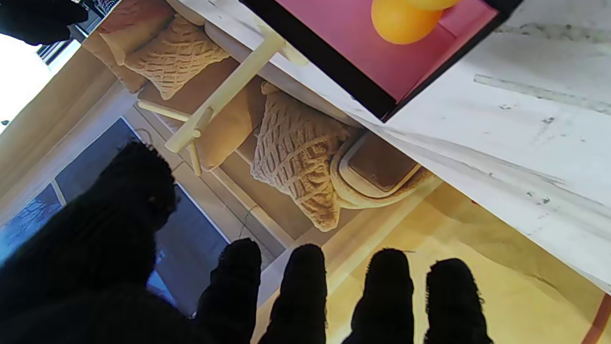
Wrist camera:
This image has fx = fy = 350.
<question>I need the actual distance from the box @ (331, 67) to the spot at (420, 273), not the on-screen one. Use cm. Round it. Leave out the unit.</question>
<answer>35</answer>
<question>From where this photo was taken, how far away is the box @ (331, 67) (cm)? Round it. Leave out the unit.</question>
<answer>23</answer>
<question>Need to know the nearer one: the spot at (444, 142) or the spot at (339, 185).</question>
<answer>spot at (444, 142)</answer>
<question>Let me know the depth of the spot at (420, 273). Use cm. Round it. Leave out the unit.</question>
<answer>48</answer>
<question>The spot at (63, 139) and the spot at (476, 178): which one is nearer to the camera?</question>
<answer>spot at (476, 178)</answer>
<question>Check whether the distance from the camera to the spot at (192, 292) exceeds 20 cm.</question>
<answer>yes</answer>
